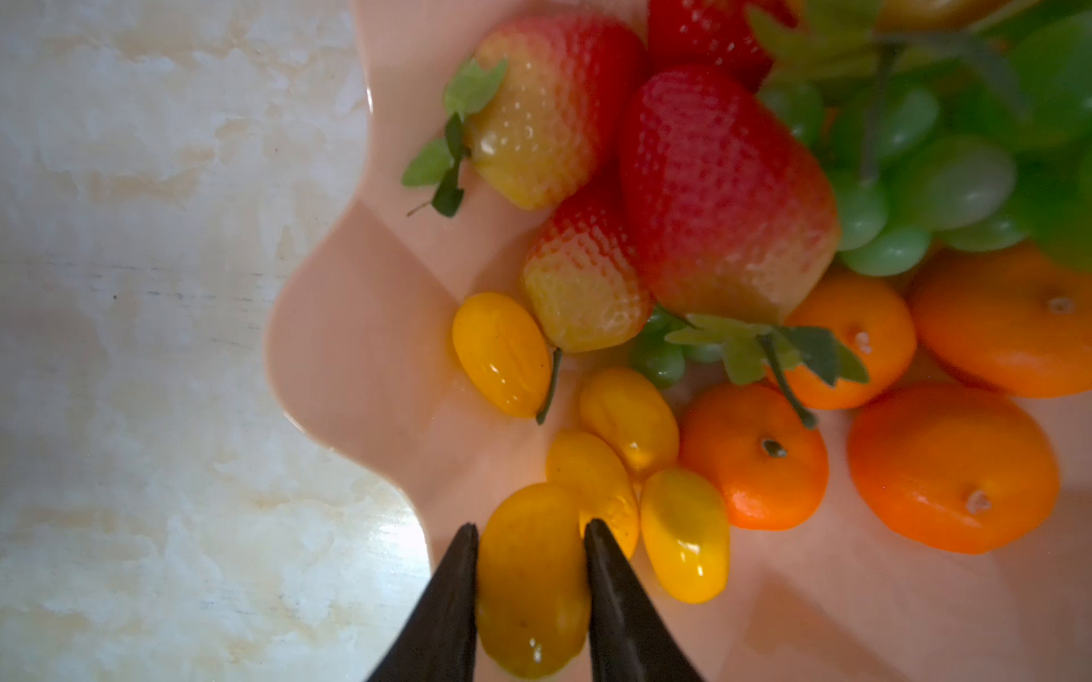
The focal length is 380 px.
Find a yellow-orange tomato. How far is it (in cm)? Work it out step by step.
Pixel: (532, 564)
Endpoints: (477, 588), (586, 574)
Apparent size = √((586 - 477)² + (588 - 574)²) = 110 px
Real size ≈ 2.3 cm
Depth = focal length × real size / apparent size = 380 × 2.3 / 110 = 7.9 cm
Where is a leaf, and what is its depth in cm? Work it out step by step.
Pixel: (472, 88)
Endpoints: (458, 71), (492, 98)
Apparent size = √((492 - 458)² + (98 - 71)²) = 43 px
Real size ≈ 1.0 cm
Depth = focal length × real size / apparent size = 380 × 1.0 / 43 = 8.8 cm
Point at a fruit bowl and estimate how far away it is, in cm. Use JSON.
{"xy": [843, 602], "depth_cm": 12.0}
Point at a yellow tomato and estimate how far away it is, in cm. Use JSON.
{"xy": [586, 467], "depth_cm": 11.3}
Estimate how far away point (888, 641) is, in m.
0.113
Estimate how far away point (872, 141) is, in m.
0.083
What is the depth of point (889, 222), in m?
0.091
